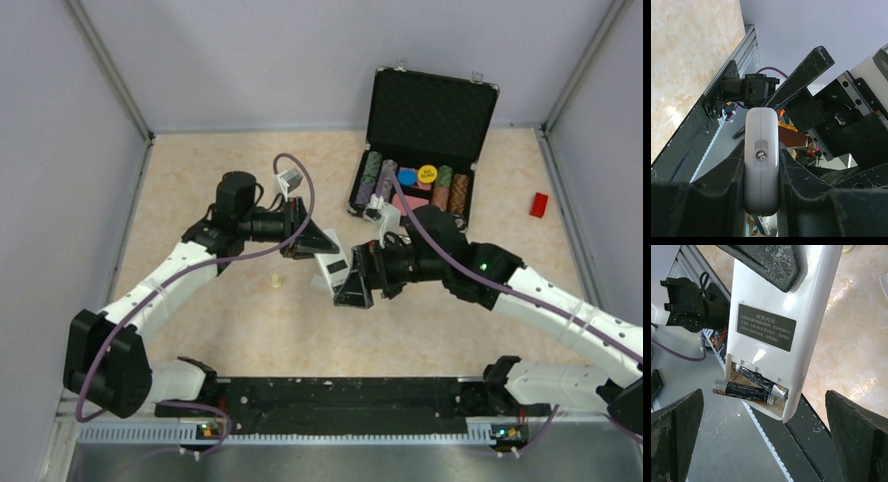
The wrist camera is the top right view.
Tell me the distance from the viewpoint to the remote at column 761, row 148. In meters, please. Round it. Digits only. 0.11
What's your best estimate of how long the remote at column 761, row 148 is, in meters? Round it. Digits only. 0.05
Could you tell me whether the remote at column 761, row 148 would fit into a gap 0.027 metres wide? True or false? True
